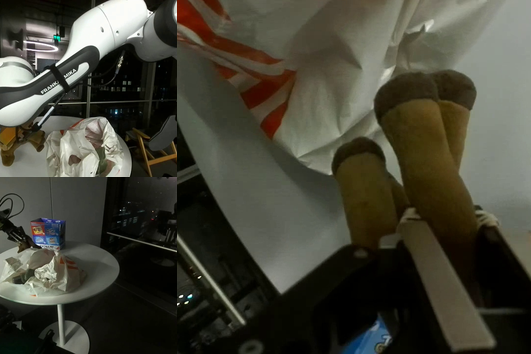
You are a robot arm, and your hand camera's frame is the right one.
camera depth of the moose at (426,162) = 15 centimeters
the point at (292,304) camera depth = 9 centimeters
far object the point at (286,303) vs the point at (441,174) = the point at (441,174)
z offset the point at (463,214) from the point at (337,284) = 4 centimeters
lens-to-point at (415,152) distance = 15 centimeters
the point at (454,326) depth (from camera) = 7 centimeters
